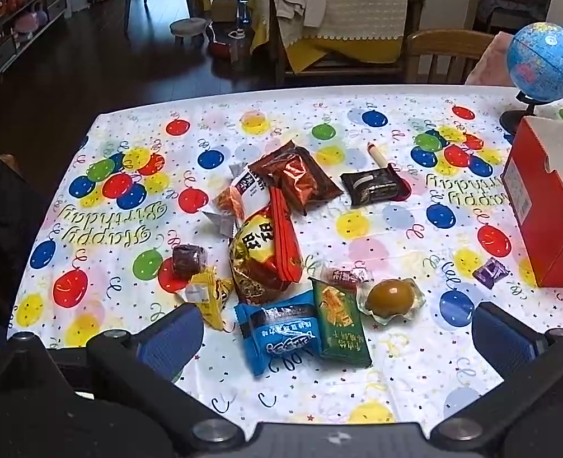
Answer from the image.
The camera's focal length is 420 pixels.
Operator: The balloon-print tablecloth at (399, 371) is how far from the camera, in centimetres?
Robot: around 36.0 cm
Operator: What is the direct line distance between the small purple candy at (491, 271) and the blue globe at (544, 60), in centimetres?
Robot: around 36.5 cm
Operator: Depth reading at the green packet at (341, 320), in centimetres?
Robot: around 37.4 cm
Operator: Is the distance from the camera to the small purple candy at (491, 271) smaller than the distance from the camera to the blue globe at (544, 60)?
Robot: yes
Operator: Need the camera-distance difference: the brown foil bag at (295, 175) minus the blue packet at (281, 332). In centimetres, please.
Robot: around 13.9 cm
Operator: Find the distance between the black packet at (374, 184) and the camera. In centimetres, please.
Robot: around 51.6 cm
Operator: How far is pixel (79, 70) from where the picture was taken, in centimetres?
Robot: around 261.1 cm
Operator: Distance, the brown foil bag at (295, 175) to pixel (550, 369), in centimetres?
Robot: around 43.5 cm
